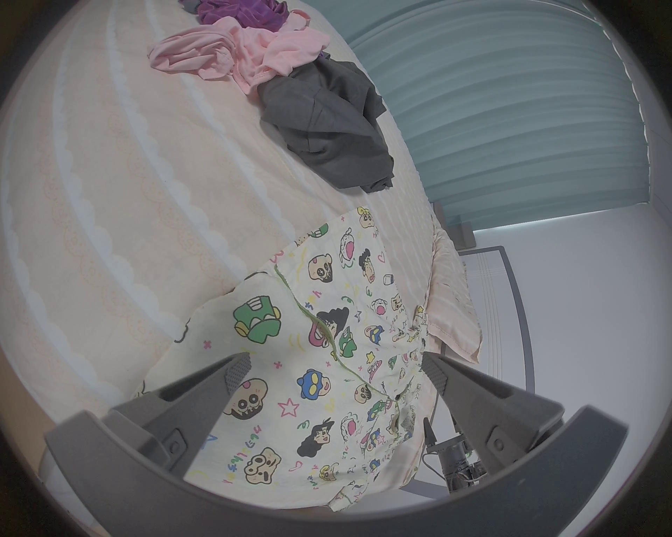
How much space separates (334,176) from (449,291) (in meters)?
0.658

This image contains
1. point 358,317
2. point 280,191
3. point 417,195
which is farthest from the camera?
point 417,195

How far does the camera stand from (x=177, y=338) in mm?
107

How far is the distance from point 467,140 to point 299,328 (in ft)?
5.089

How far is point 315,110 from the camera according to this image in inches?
6.80

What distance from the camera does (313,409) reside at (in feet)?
0.624

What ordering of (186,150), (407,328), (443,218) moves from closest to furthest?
1. (186,150)
2. (407,328)
3. (443,218)

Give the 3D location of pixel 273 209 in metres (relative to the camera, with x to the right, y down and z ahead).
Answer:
(-0.070, -0.068, 0.196)

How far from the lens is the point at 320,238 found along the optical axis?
24.0 cm

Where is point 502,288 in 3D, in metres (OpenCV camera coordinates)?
(0.974, 0.117, 0.821)

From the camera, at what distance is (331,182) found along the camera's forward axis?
10.93 inches

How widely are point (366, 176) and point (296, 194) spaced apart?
125mm

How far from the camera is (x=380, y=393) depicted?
31.0 cm

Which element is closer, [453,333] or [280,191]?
[280,191]

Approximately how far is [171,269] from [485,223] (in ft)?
6.218

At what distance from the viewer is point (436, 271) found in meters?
0.730

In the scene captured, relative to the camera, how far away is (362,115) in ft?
0.727

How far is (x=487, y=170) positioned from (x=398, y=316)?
143.1 cm

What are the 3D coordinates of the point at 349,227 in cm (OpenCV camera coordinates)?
(2.3, -6.7, 29.0)

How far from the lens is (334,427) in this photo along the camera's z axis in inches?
8.27

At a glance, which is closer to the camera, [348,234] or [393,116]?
[348,234]

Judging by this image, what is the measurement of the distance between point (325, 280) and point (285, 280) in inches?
2.51

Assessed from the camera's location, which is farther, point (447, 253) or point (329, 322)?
point (447, 253)
